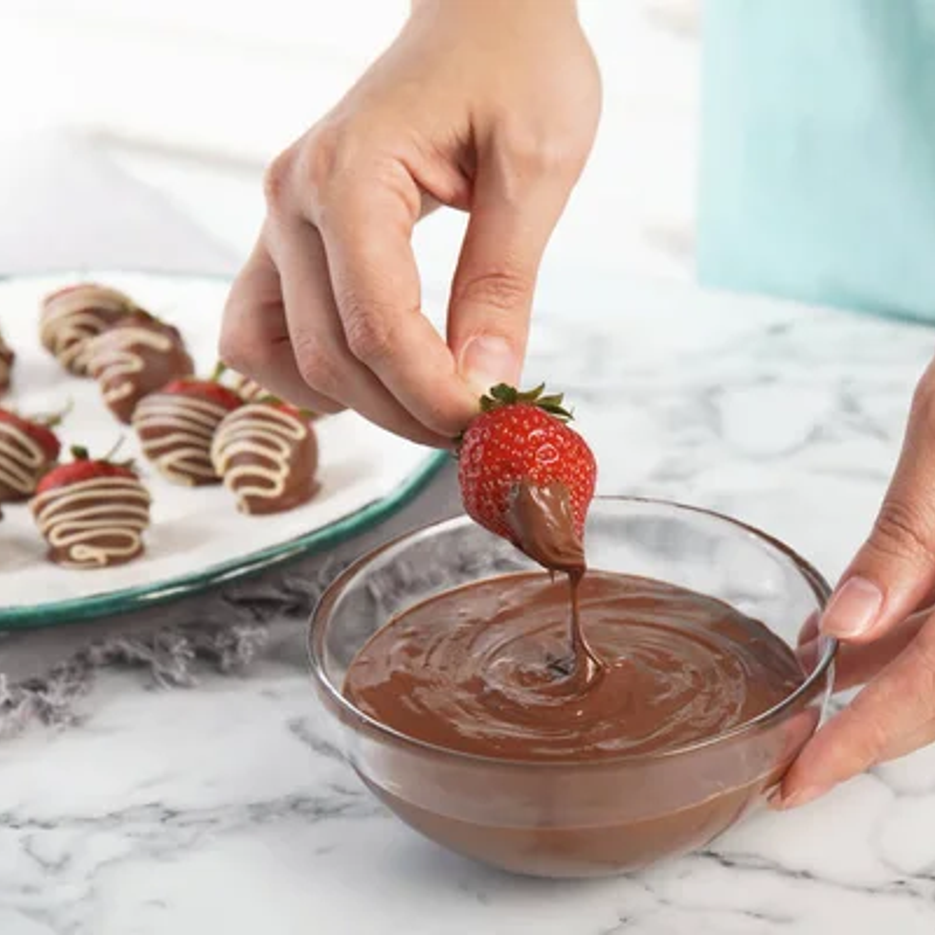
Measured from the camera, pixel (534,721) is 74.7 cm away.
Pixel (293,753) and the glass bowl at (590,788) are 14.8 cm apart.
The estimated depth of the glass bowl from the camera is 70.6 cm.
